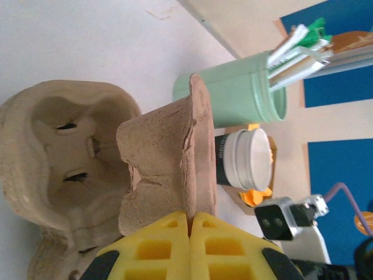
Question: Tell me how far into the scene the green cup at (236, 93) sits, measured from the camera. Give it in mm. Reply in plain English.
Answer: From where the picture was taken, the green cup at (236, 93) is about 316 millimeters away.

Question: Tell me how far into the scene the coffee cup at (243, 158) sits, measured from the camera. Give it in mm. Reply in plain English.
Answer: From where the picture was taken, the coffee cup at (243, 158) is about 291 millimeters away.

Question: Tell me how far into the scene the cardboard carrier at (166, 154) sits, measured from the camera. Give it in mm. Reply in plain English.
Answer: From where the picture was taken, the cardboard carrier at (166, 154) is about 115 millimeters away.

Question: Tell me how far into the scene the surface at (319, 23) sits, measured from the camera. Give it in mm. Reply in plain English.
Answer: From where the picture was taken, the surface at (319, 23) is about 298 millimeters away.

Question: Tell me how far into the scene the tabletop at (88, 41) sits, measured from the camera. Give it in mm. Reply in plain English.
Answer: From where the picture was taken, the tabletop at (88, 41) is about 260 millimeters away.

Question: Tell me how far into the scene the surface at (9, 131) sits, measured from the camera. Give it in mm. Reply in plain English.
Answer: From where the picture was taken, the surface at (9, 131) is about 129 millimeters away.

